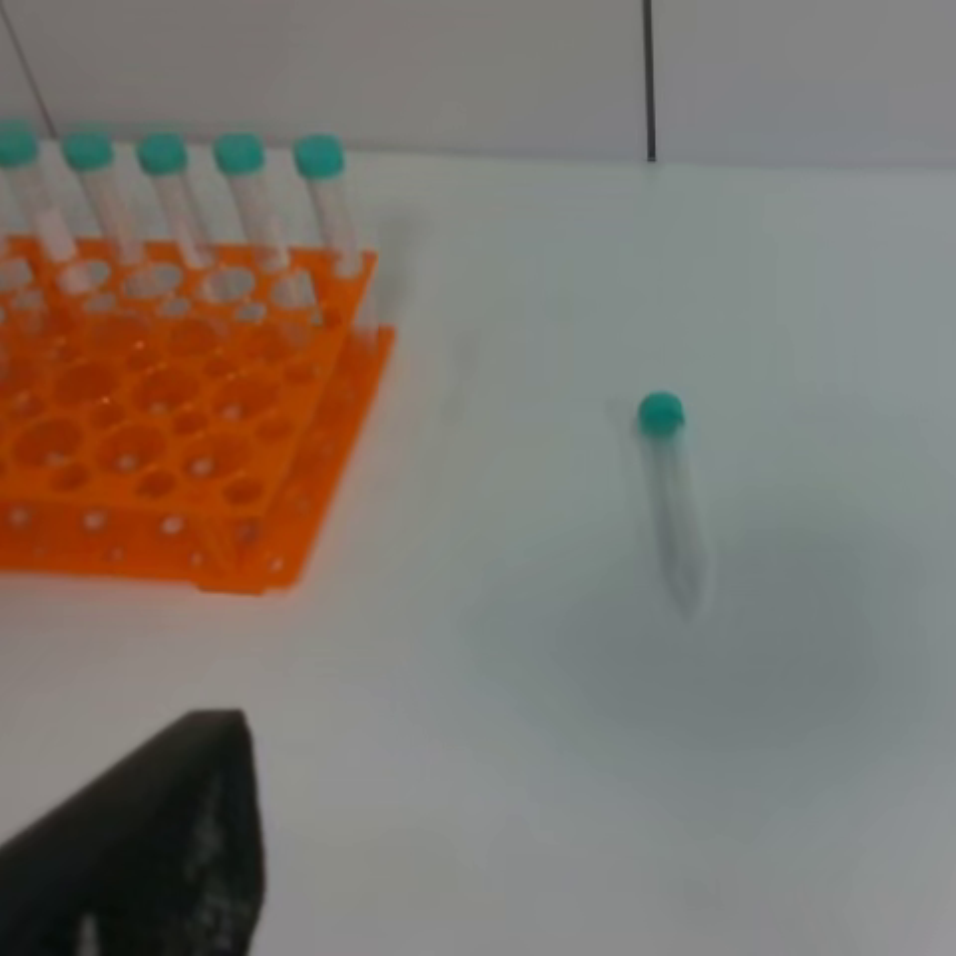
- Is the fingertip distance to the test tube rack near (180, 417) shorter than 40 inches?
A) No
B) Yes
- B
